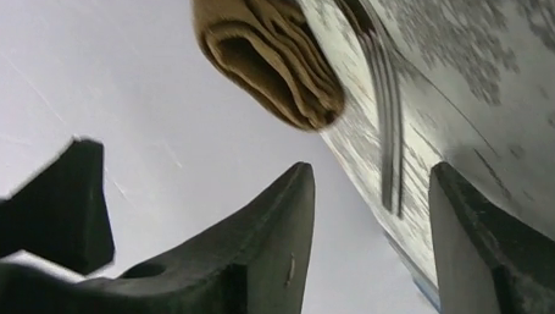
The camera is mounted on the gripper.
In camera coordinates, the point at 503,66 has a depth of 7.6 centimeters.
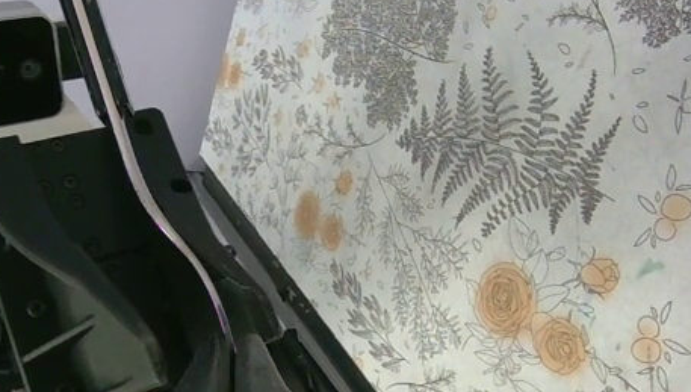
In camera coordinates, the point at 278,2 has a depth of 61.8 centimeters.
